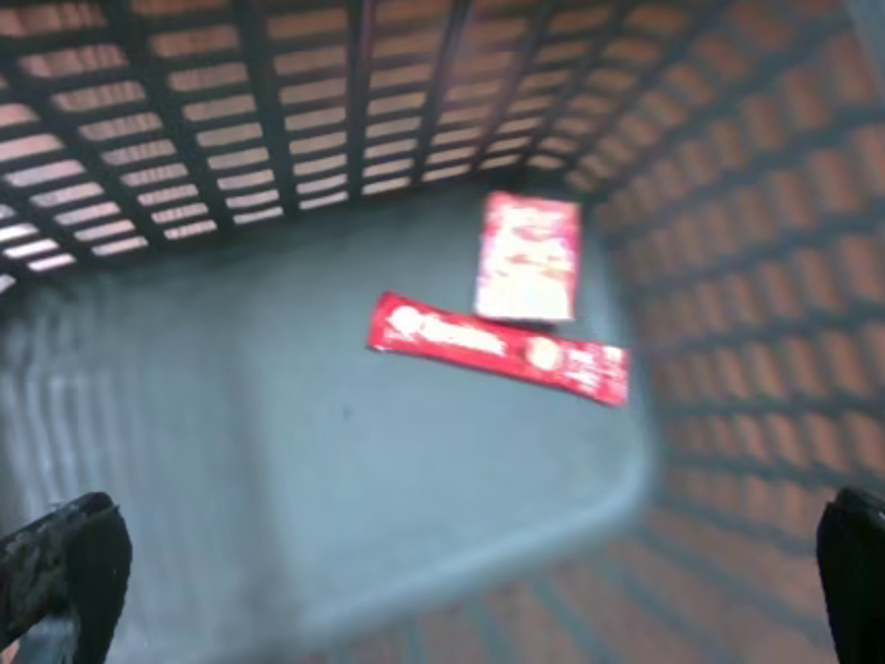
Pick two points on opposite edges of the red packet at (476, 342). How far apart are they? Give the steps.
Real span ~ 15.6 cm
Edges: (373, 318), (625, 377)
Span in the image = sqrt((625 - 373)**2 + (377 - 318)**2) = 259 px
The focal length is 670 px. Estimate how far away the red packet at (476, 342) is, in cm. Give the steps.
Distance from the camera = focal length * real span / span in the image = 670 * 15.6 / 259 = 40.4 cm
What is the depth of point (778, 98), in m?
0.263
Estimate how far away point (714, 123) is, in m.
0.298
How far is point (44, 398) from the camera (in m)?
0.352
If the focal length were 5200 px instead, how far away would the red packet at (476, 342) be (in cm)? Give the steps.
Distance from the camera = focal length * real span / span in the image = 5200 * 15.6 / 259 = 313.2 cm
